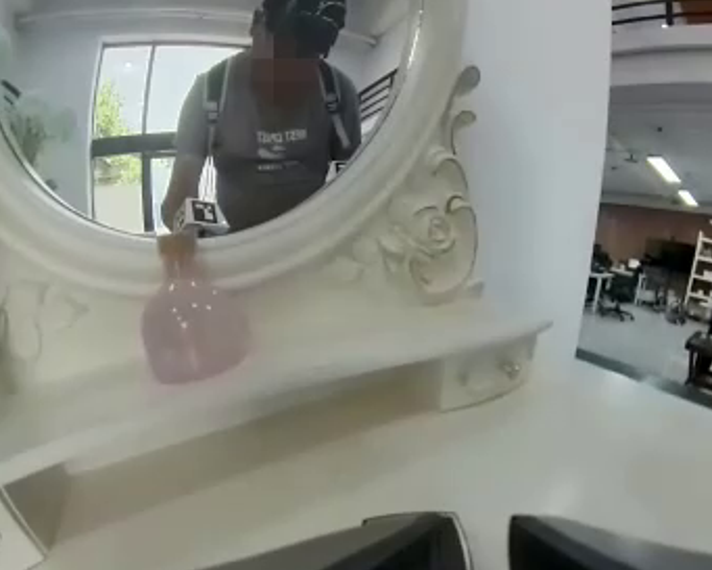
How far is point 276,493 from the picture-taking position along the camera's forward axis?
0.751 feet

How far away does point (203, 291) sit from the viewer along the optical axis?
0.895 feet

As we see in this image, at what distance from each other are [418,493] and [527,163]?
0.576 meters

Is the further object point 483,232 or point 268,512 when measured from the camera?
point 483,232

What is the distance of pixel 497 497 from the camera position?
0.188 metres

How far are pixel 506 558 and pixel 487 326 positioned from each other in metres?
0.249

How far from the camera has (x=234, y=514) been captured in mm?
210

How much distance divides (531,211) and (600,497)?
538 mm

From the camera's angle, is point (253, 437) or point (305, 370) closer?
point (305, 370)

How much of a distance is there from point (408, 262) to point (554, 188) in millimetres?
451

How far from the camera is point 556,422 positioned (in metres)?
0.270

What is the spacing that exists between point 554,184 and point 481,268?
0.298 meters

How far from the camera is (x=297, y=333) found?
0.335m

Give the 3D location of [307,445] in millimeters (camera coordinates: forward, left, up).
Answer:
(288, 54, -151)

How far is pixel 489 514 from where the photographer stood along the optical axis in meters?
0.175

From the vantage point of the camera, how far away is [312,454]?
27.5 centimetres

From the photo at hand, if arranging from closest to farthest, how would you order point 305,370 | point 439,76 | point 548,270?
point 305,370
point 439,76
point 548,270

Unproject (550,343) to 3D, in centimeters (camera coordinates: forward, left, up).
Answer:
(68.8, -48.8, -13.4)

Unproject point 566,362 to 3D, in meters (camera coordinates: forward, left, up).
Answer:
(0.424, -0.341, -0.116)

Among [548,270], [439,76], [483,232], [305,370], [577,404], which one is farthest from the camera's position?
[548,270]

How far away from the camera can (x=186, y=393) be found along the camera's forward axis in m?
0.227

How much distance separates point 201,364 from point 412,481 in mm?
192
